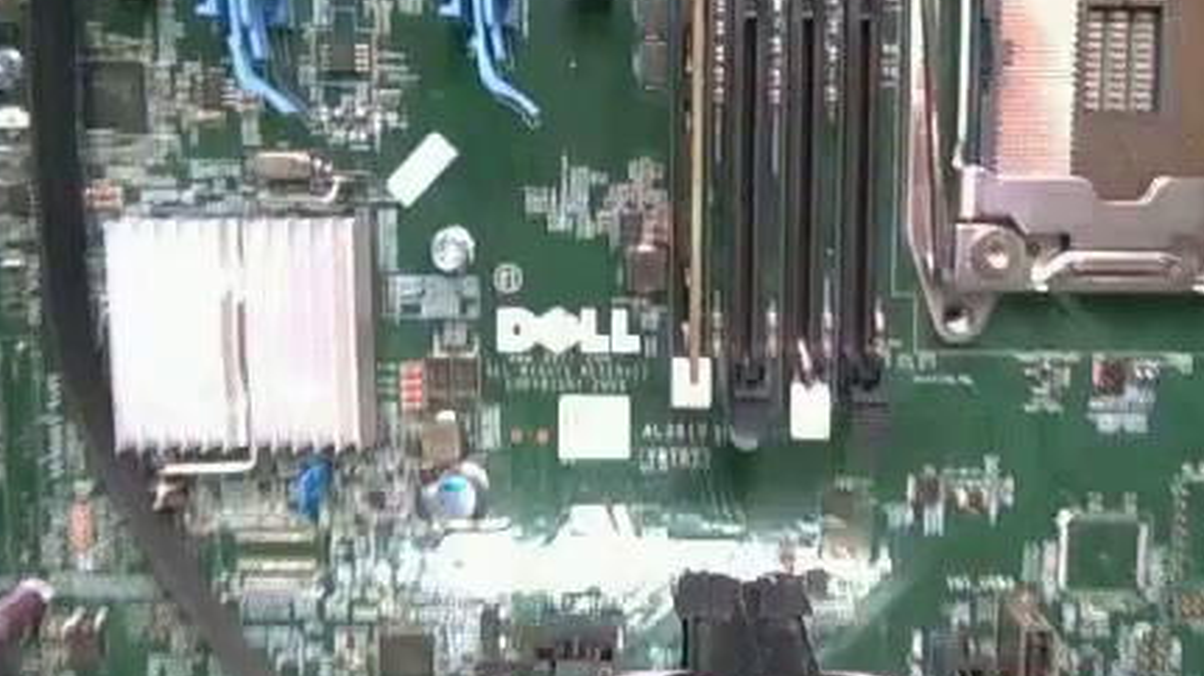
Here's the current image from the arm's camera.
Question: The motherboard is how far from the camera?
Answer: 0.198 m

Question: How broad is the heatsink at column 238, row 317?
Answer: 0.046 m

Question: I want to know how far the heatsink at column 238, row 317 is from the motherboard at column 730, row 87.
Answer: 0.096 m

